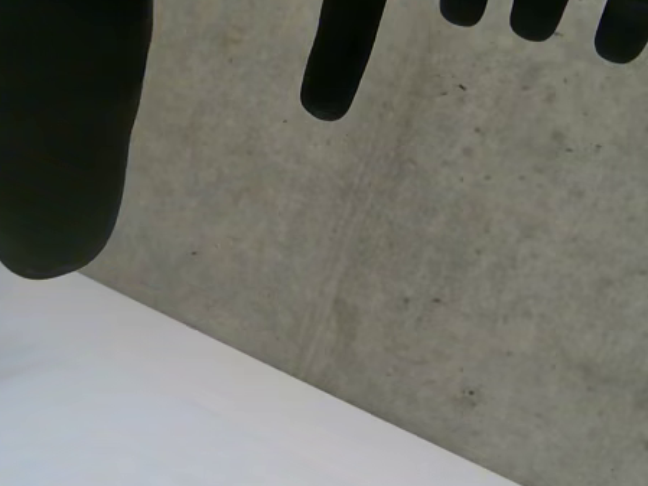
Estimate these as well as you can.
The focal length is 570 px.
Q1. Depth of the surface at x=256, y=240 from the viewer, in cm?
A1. ~79.1 cm

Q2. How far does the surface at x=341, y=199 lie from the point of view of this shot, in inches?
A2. ~29.3 in

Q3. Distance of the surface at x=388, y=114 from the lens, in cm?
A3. ~71.5 cm

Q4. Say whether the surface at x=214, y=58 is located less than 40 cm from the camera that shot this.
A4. no

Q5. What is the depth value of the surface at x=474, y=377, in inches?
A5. ~27.2 in

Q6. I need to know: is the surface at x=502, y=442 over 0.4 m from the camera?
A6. yes

